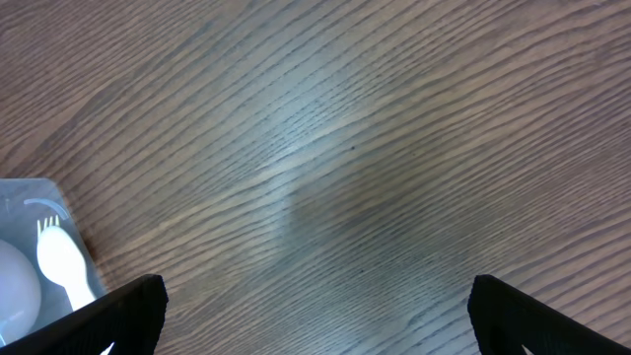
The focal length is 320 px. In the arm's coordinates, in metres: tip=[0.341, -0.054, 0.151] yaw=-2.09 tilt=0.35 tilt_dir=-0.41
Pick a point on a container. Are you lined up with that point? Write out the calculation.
Container: pixel (40, 187)
Spot straight below the gripper: (321, 205)
Error right in the picture ≈ -0.238 m
Error up in the picture ≈ 0.011 m
Picture right, in the arm's axes = (cos(yaw), sin(yaw)) = (cos(-2.09), sin(-2.09)) = (-0.496, -0.868)
Picture up, in the arm's axes = (-sin(yaw), cos(yaw)) = (0.868, -0.496)
Move = error right · picture right + error up · picture up = -0.238 · (-0.496, -0.868) + 0.011 · (0.868, -0.496) = (0.128, 0.201) m
New position = tip + move = (0.341, -0.054) + (0.128, 0.201) = (0.469, 0.147) m
Length of the move = √(0.128² + 0.201²) = 0.238 m
Lined up (within 0.02 m)? 0.238 ≥ 0.02, so no
